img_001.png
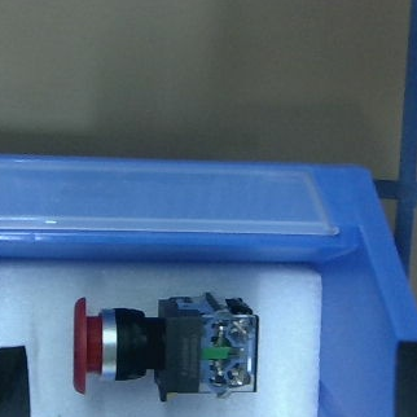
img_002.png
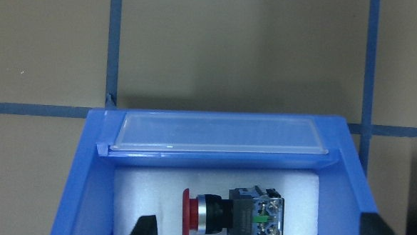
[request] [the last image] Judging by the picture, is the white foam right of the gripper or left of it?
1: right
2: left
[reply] 2
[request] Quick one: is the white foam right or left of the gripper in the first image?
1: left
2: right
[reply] 1
